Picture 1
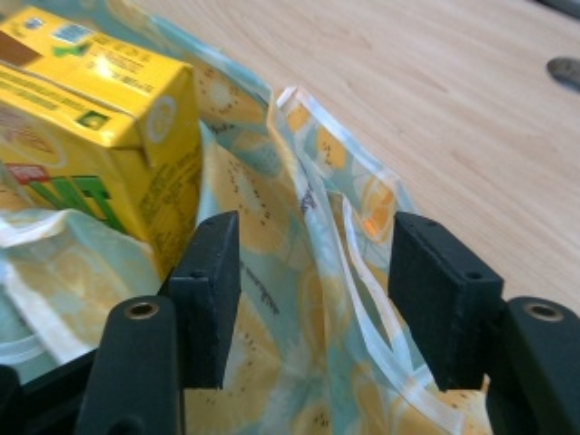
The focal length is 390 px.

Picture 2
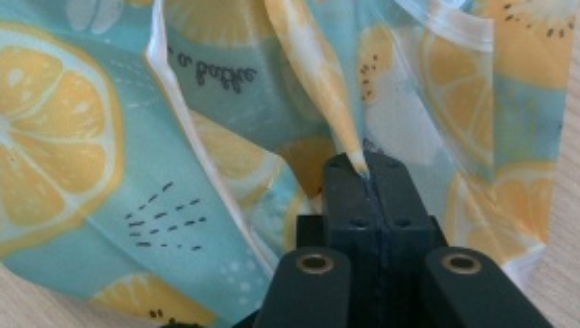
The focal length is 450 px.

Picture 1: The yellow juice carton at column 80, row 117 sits 4.1 inches from the camera.
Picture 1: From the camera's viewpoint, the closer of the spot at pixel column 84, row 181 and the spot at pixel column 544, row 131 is the spot at pixel column 84, row 181.
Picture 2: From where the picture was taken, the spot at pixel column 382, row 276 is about 3.1 inches away.
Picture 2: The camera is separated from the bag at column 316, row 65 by 4.3 inches.
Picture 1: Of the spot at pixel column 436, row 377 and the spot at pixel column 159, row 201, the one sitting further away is the spot at pixel column 159, row 201.
